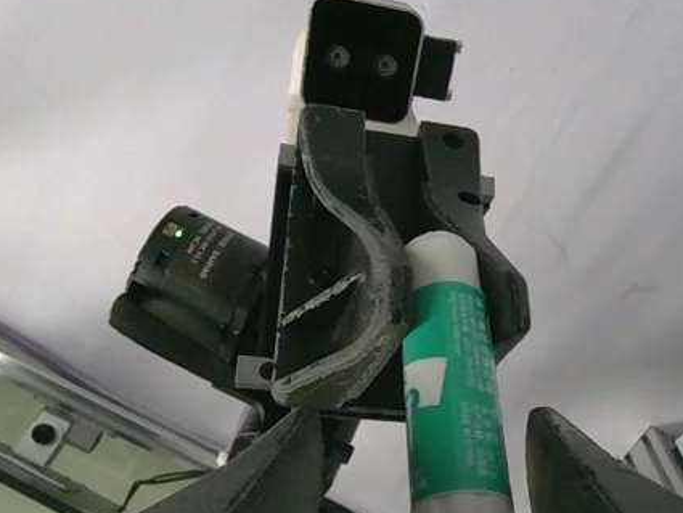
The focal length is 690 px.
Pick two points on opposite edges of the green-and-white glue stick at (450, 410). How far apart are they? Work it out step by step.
True size ≈ 1.8 cm
Opposite edges: (406, 416), (499, 404)
Size in pixels = sqrt((499 - 406)^2 + (416 - 404)^2) = 94 px
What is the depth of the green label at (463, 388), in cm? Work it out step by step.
True size ≈ 1.7 cm
Opposite edges: (406, 393), (495, 386)
Size in pixels = sqrt((495 - 406)^2 + (393 - 386)^2) = 89 px
Distance from the camera = focal length * true size / size in pixels = 690 * 1.7 / 89 = 13.2 cm
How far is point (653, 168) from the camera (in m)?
0.657
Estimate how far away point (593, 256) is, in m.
0.693
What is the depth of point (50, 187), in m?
0.672
